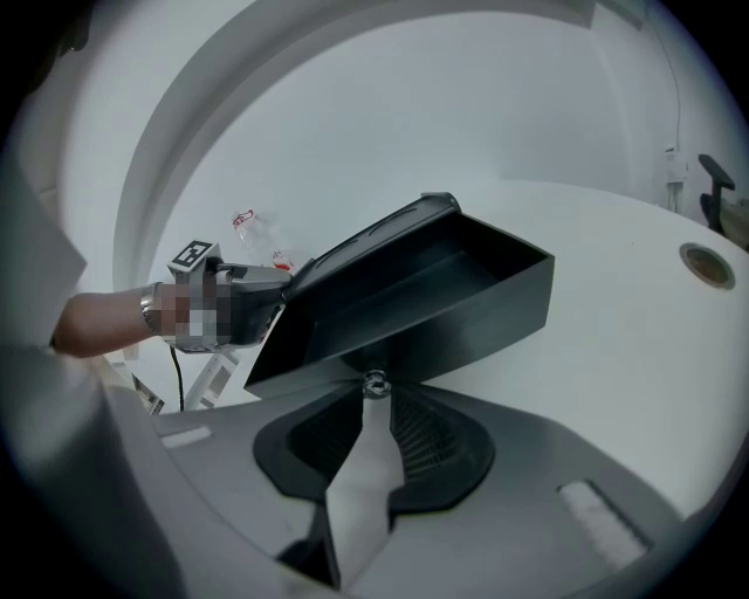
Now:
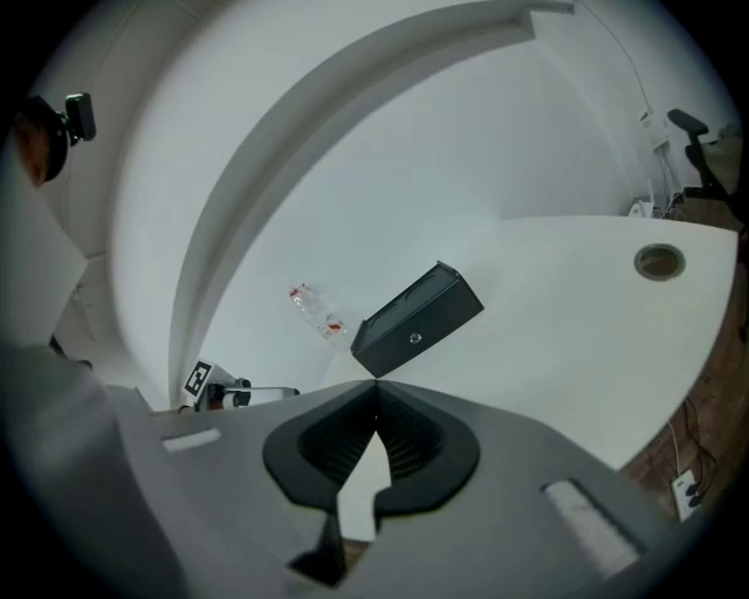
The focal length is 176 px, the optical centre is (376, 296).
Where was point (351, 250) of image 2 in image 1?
[315, 174]
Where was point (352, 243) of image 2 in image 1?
[318, 165]
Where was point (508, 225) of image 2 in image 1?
[511, 184]
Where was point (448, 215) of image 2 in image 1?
[444, 155]
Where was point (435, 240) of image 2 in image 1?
[422, 180]
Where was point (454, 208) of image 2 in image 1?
[453, 149]
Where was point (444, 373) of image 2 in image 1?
hidden
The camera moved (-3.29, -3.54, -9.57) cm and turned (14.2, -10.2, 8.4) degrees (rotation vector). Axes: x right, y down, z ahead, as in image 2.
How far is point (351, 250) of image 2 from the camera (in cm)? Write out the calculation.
In image 1: (315, 174)
Lens distortion: too large to triangulate
Estimated depth ≈ 57.8 cm
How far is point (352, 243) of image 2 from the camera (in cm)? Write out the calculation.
In image 1: (318, 165)
Lens distortion: too large to triangulate
Estimated depth ≈ 57.0 cm
